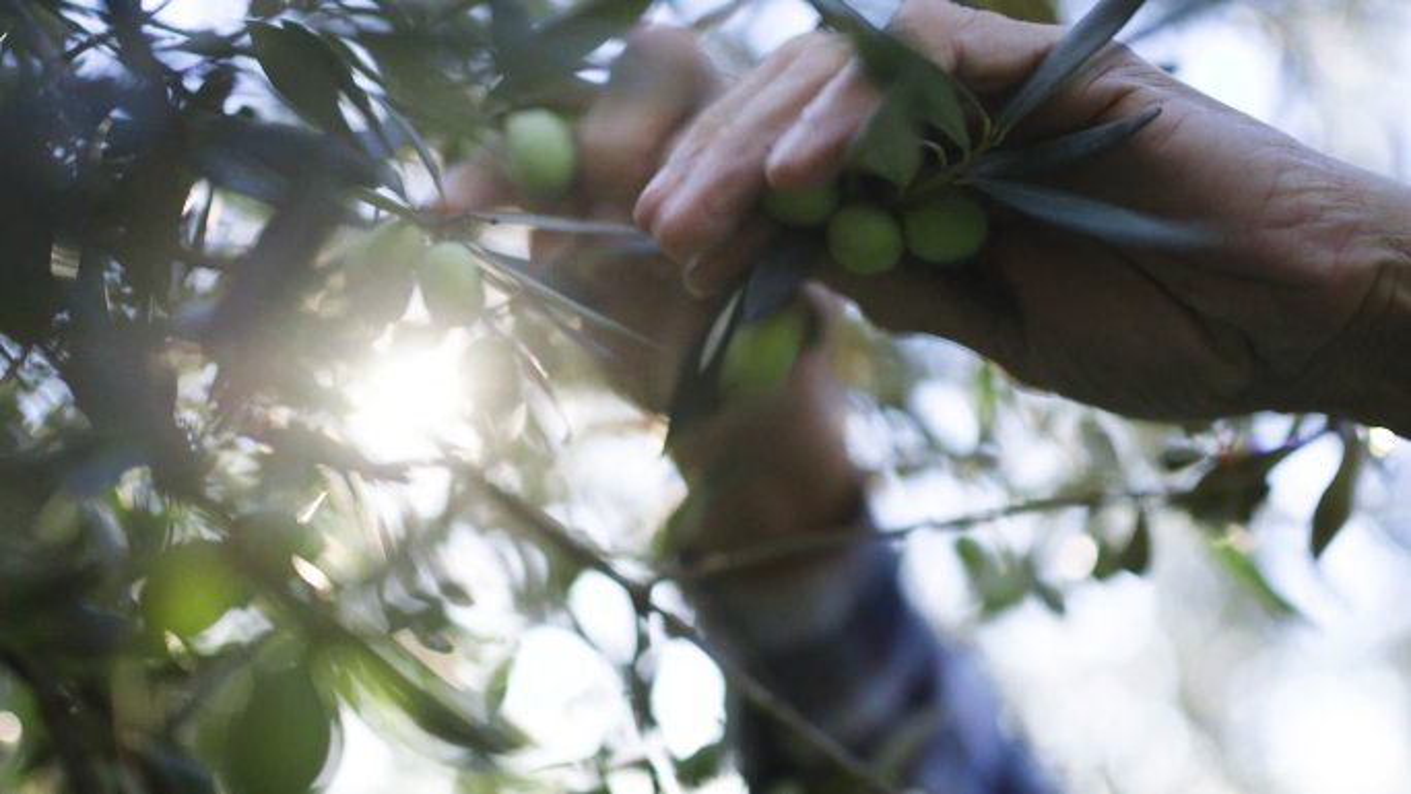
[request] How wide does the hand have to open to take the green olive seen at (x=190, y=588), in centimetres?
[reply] 1.8 cm.
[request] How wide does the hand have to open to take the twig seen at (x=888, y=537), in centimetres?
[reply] 0.4 cm.
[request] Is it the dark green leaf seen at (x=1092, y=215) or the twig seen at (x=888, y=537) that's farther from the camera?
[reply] The twig.
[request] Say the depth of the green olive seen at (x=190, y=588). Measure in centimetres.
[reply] 57.6 cm.
